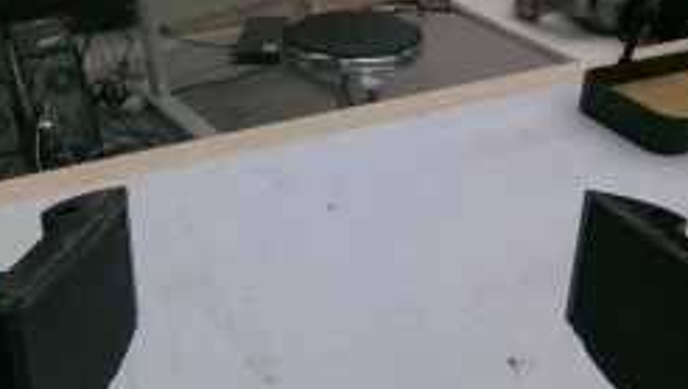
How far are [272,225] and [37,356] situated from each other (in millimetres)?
318

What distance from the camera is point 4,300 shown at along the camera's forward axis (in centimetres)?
6.3

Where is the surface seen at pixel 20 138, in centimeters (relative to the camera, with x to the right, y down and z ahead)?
(-76.0, -13.2, 136.6)

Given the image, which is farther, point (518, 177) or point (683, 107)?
point (683, 107)

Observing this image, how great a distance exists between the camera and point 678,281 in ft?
0.263

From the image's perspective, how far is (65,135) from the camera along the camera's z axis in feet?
5.268

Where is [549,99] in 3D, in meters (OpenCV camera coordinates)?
(0.173, -0.081, 0.532)

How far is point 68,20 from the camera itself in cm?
256.3

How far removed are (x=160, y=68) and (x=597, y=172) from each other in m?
1.641

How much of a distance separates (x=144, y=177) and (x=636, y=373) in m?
0.390

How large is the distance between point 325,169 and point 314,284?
12.2 centimetres

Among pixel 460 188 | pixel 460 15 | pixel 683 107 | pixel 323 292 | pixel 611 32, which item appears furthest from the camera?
pixel 460 15

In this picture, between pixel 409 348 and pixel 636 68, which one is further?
pixel 636 68

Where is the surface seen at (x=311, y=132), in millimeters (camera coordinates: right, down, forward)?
(-27, -50, 495)

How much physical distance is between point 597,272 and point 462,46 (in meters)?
2.436

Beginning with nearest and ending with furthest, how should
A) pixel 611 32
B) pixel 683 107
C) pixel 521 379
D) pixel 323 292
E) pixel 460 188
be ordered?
pixel 521 379 < pixel 323 292 < pixel 460 188 < pixel 683 107 < pixel 611 32

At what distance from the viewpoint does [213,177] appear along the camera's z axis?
42.9 cm

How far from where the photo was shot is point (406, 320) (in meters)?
0.315

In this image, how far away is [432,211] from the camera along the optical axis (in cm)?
39.6

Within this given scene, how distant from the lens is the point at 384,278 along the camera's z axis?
342 millimetres

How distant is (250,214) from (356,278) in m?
0.091

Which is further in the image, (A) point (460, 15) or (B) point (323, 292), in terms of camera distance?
(A) point (460, 15)

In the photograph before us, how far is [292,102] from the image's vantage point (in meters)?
2.035
